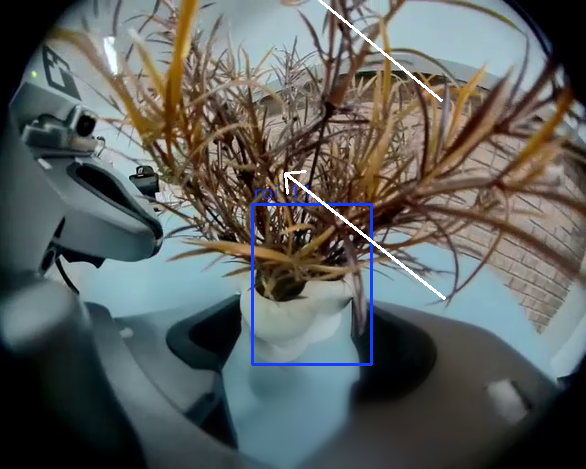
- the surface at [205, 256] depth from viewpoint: 8.5 in.
